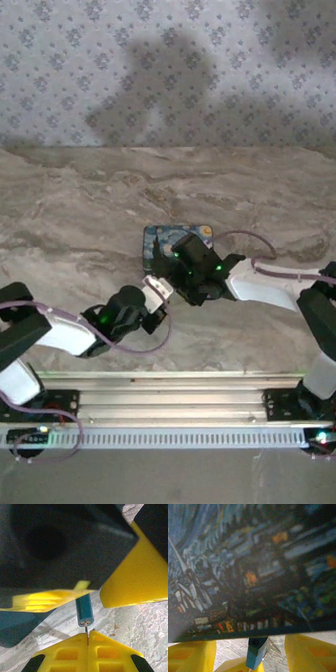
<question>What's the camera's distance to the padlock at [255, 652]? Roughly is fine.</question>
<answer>approx. 9 centimetres</answer>
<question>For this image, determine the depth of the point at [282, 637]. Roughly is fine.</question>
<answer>approx. 12 centimetres</answer>
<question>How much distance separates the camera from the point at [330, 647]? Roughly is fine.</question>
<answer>approx. 7 centimetres</answer>
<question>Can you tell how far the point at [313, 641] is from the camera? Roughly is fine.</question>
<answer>approx. 8 centimetres</answer>
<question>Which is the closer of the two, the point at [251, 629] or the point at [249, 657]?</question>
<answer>the point at [251, 629]</answer>
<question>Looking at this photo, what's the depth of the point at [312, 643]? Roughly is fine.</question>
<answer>approx. 7 centimetres</answer>
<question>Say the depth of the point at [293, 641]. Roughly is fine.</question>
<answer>approx. 8 centimetres</answer>
